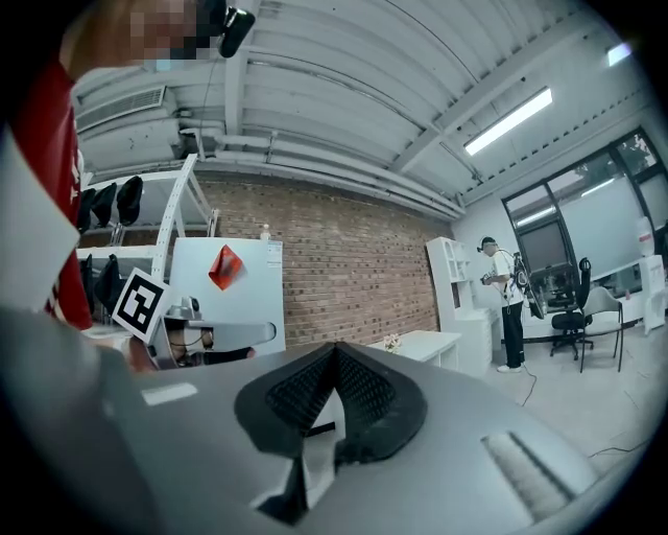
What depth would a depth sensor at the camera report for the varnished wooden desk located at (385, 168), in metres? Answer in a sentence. I don't see a varnished wooden desk.
Pixel (425, 228) or pixel (270, 165), farther from camera? Tell me briefly. Probably pixel (425, 228).
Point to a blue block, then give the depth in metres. This photo doesn't show any blue block.
Check whether the distance from the camera to pixel (222, 231) exceeds 0.49 m. Yes.
